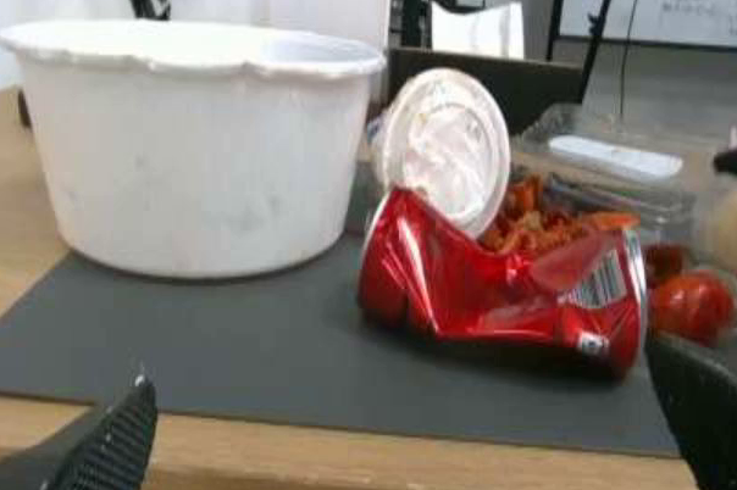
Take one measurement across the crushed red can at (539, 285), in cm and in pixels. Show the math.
Actual span ~ 13.3 cm
Edges: (364, 250), (646, 307)
Span in pixels = sqrt((646 - 364)**2 + (307 - 250)**2) = 288 px
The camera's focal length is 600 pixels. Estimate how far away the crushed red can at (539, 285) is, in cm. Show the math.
Depth = focal length * actual span / span in pixels = 600 * 13.3 / 288 = 27.7 cm
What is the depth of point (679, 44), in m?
2.56
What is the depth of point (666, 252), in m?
0.37
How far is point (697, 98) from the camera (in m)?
2.67
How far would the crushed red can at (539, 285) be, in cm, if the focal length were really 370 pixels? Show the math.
Depth = focal length * actual span / span in pixels = 370 * 13.3 / 288 = 17.1 cm
